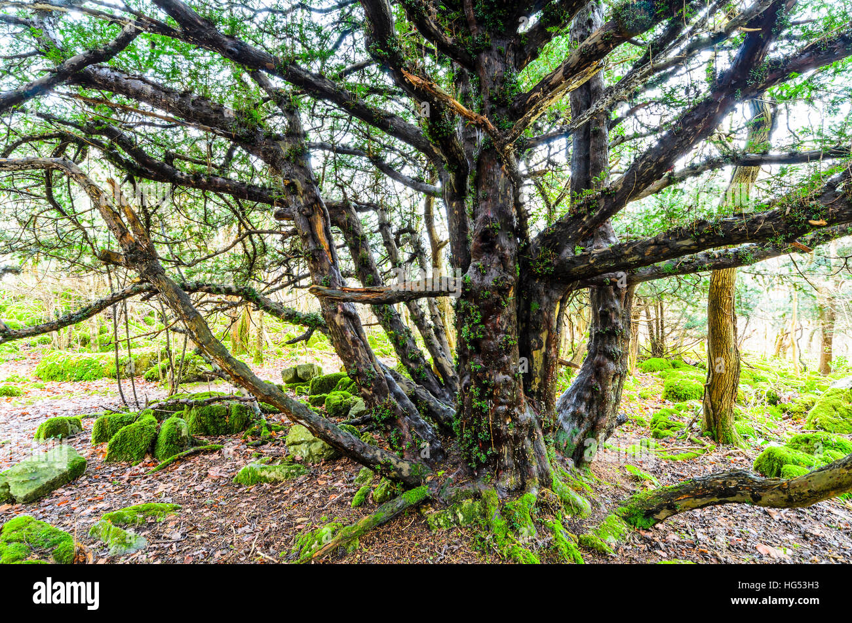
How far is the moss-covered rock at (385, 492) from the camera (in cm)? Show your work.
Edge pixels: (391, 480), (375, 502)
Real size ≈ 30.9 cm
Size in the image = √((391 - 375)² + (502 - 480)²) = 27 px
Focal length ≈ 330 px
Distance from the camera = focal length · real size / size in the image = 330 · 30.9 / 27 = 377.7 cm
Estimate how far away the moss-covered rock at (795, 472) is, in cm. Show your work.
Edge pixels: (781, 468), (810, 471)
Real size ≈ 38.2 cm
Size in the image = √((810 - 781)² + (471 - 468)²) = 29 px
Distance from the camera = focal length · real size / size in the image = 330 · 38.2 / 29 = 434.7 cm
